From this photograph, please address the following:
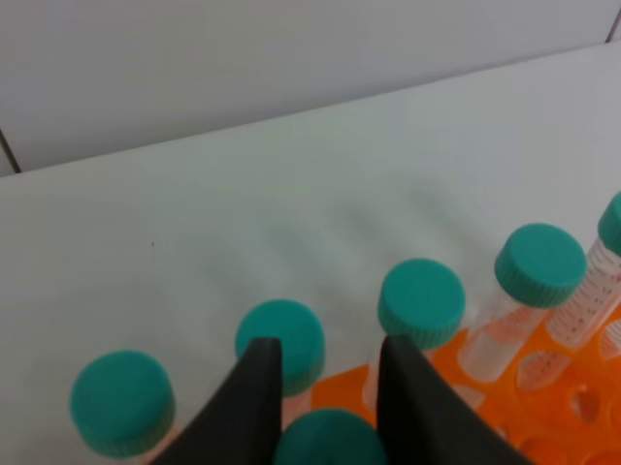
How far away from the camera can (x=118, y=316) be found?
26.0 cm

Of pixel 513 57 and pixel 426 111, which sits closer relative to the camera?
pixel 426 111

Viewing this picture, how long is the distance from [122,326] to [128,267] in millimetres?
32

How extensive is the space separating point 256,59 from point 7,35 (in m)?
0.123

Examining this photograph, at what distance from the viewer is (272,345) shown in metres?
0.116

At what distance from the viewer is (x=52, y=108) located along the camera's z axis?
0.303 meters

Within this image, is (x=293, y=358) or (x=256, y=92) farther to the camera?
(x=256, y=92)

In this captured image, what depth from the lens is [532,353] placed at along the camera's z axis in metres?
0.210

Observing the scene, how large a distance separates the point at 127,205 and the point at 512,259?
8.30 inches

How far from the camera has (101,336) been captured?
25.3cm

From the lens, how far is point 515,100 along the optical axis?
367mm

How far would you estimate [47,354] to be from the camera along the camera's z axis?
0.810 feet

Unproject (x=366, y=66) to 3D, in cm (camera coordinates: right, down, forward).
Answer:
(3.1, -10.4, 36.3)

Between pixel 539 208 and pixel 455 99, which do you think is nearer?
pixel 539 208

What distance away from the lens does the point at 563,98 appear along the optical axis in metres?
0.370

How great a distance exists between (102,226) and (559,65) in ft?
0.997

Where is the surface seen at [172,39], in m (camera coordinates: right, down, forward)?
(-0.072, -0.100, 0.300)

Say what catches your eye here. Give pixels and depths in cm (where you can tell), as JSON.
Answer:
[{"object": "test tube", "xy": [330, 438], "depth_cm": 10.0}, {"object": "rack", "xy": [543, 408]}]
